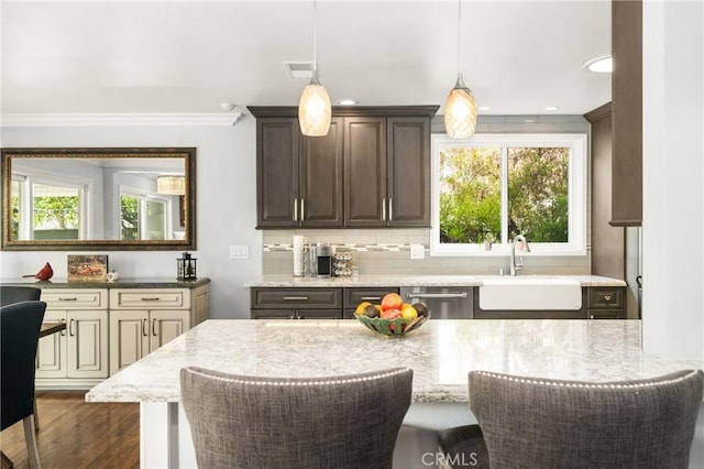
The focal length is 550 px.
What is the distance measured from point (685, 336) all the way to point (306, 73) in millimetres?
2522

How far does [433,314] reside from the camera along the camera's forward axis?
4094 millimetres

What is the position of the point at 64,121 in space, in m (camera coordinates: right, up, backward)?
(-2.50, 0.98, -4.77)

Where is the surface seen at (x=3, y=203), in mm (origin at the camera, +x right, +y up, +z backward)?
(-3046, 274, -4812)

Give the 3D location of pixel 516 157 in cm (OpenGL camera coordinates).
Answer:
(146, 68, -488)

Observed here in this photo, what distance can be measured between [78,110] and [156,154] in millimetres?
695

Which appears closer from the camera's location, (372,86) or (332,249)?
(372,86)

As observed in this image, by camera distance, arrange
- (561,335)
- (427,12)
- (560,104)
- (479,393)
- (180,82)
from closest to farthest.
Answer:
(479,393) → (561,335) → (427,12) → (180,82) → (560,104)

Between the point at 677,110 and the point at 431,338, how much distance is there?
1.10 m

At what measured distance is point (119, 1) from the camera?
2432 mm

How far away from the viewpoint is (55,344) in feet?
14.3

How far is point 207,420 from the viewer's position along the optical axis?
1.16 metres

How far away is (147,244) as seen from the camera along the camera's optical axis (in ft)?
15.7

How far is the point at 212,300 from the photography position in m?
4.79

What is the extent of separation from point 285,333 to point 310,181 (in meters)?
2.41

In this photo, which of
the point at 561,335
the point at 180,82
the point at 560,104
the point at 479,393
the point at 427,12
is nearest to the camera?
the point at 479,393

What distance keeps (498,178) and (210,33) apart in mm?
2947

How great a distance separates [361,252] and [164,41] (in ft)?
8.03

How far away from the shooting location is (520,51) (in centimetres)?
306

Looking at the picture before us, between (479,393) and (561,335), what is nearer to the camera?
(479,393)

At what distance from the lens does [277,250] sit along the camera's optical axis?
4777mm

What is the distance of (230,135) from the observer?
481 cm

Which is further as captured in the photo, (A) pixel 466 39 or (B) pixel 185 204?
(B) pixel 185 204
